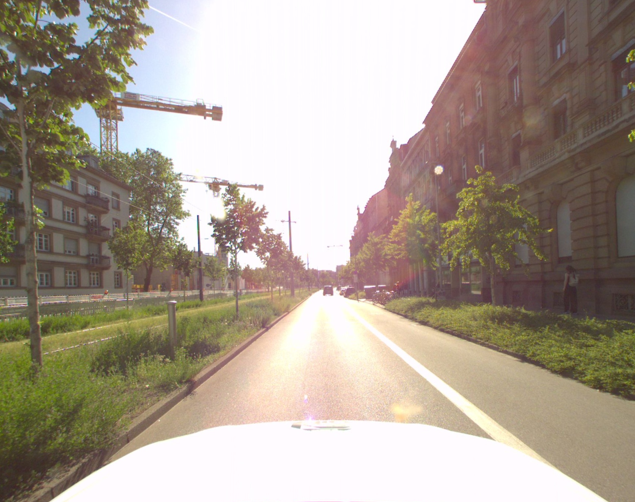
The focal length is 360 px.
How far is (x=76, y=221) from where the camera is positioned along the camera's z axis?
3677 cm

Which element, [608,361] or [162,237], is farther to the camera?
[162,237]

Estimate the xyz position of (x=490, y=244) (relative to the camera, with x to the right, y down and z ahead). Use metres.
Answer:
(6.49, -0.21, 13.64)

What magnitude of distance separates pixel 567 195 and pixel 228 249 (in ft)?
47.8

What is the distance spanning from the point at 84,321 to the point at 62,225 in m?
23.1

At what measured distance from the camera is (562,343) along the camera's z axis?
22.5 ft

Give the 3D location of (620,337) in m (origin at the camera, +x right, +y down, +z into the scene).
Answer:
(5.15, 1.47, 6.02)

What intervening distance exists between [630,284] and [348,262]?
61.9m

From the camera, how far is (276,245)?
78.5 ft

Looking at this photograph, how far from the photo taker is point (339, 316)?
19109 mm

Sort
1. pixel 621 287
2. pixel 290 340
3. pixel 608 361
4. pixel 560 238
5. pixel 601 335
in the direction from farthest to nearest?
pixel 560 238 → pixel 621 287 → pixel 290 340 → pixel 601 335 → pixel 608 361

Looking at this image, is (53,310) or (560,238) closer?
(560,238)

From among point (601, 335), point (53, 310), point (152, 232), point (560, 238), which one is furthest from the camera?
point (152, 232)

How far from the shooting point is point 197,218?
39.6 m

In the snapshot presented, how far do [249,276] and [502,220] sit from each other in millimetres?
53928

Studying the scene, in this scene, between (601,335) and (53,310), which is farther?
(53,310)

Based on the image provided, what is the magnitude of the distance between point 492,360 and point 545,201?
43.2 ft

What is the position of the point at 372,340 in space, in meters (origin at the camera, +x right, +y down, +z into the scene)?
(1.59, 2.59, 10.25)

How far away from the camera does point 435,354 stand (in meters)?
7.94

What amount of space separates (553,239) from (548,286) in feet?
7.25

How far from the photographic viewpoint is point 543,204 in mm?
17525

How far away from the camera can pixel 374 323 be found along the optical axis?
49.5 feet

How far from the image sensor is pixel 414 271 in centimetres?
4294
